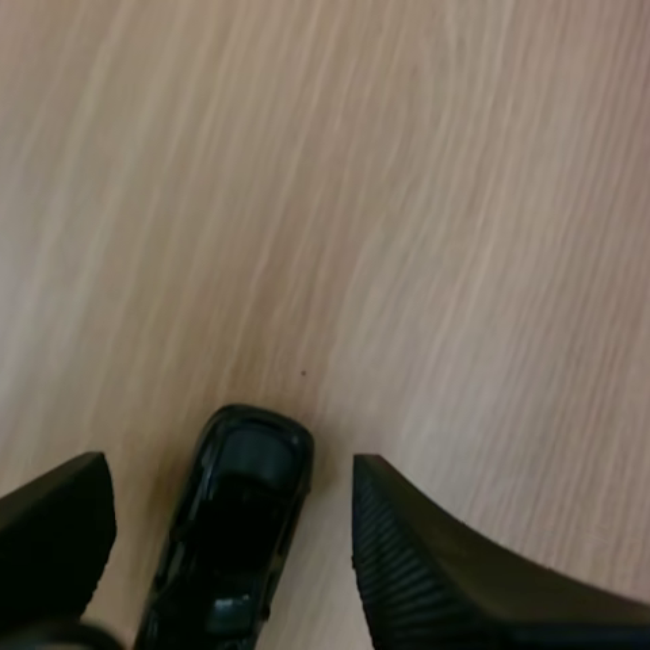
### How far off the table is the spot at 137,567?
0.00 metres

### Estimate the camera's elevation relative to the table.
0.13 metres

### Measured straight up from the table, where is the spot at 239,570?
0.02 metres

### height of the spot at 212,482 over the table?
0.02 metres

